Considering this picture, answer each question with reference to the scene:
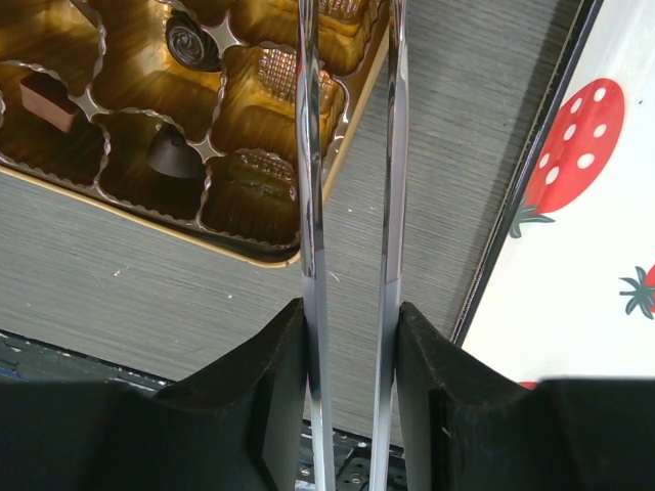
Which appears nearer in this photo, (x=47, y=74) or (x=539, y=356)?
(x=47, y=74)

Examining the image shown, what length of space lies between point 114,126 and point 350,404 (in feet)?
0.90

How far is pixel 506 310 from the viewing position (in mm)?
258

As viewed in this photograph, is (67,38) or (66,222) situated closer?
(67,38)

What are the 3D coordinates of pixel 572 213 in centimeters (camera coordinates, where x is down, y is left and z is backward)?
(-1.6, -12.1, -21.1)

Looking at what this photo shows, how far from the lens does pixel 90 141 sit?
196mm

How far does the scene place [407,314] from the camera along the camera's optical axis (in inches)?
4.75

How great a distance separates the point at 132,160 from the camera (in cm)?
19.5

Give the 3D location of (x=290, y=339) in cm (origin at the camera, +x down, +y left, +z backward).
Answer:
(2.2, 0.8, -10.3)

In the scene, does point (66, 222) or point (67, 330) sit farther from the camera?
point (67, 330)

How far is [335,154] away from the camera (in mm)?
155

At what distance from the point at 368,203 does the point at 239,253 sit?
75mm

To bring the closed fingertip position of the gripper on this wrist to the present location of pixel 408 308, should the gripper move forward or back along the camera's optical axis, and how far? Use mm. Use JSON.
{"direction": "back", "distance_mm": 23}

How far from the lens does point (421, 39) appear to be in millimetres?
179

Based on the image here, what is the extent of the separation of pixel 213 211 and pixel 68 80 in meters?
0.07

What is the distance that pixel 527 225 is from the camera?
217 mm

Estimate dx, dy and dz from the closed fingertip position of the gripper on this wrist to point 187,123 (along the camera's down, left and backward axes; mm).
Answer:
(-66, 60, -23)

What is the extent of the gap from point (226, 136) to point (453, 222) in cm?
12.5

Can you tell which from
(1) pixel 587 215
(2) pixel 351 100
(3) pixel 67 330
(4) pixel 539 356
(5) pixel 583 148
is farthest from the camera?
(3) pixel 67 330

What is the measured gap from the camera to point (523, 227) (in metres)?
0.22

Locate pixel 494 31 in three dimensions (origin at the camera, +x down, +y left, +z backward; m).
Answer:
(-0.085, -0.067, -0.172)

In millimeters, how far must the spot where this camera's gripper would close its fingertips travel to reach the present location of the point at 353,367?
193

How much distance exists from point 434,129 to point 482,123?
0.071 feet

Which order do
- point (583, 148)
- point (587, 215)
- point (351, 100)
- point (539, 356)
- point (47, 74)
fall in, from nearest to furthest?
point (351, 100)
point (47, 74)
point (583, 148)
point (587, 215)
point (539, 356)

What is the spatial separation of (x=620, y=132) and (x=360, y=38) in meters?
0.12

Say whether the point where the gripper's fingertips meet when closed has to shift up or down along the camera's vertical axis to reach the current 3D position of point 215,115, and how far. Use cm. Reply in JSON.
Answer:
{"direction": "up", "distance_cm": 6.7}

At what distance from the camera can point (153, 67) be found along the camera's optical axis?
185 millimetres
